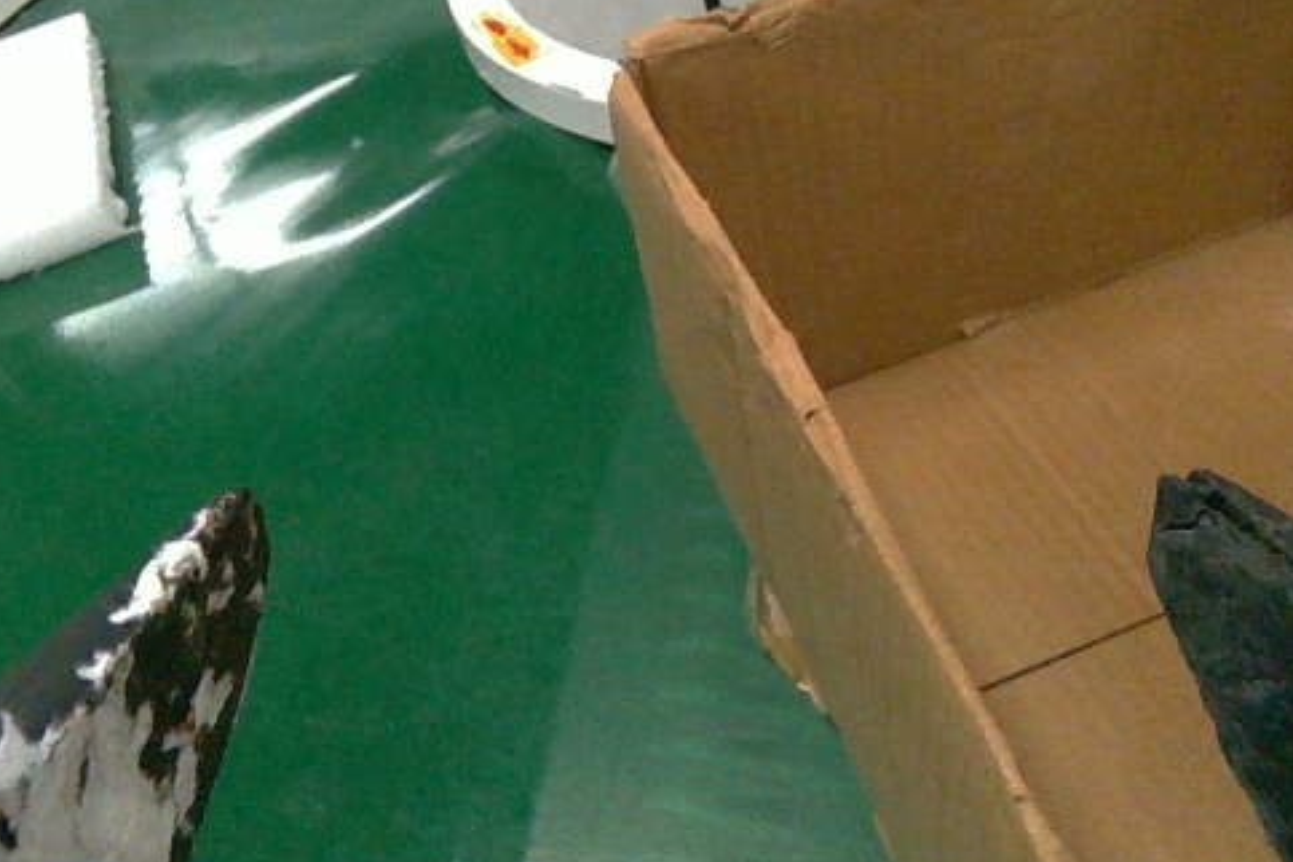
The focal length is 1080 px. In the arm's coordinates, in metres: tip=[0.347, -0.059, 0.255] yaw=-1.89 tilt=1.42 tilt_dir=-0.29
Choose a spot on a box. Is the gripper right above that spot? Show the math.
Box: pixel (1048, 210)
Going straight down, the gripper lands: below the picture
Error right in the picture ~ 0.128 m
Error up in the picture ~ 0.301 m
Picture right, in the arm's axes = (cos(yaw), sin(yaw)) = (cos(-1.89), sin(-1.89)) = (-0.314, -0.949)
Picture up, in the arm's axes = (-sin(yaw), cos(yaw)) = (0.949, -0.314)
Move = error right * picture right + error up * picture up = 0.128 * (-0.314, -0.949) + 0.301 * (0.949, -0.314) = (0.245, -0.216) m
New position = tip + move = (0.347, -0.059) + (0.245, -0.216) = (0.592, -0.275) m
Distance to move = sqrt(0.245**2 + (-0.216)**2) = 0.327 m
Lined up (within 0.02 m)? 0.327 >= 0.02, so no
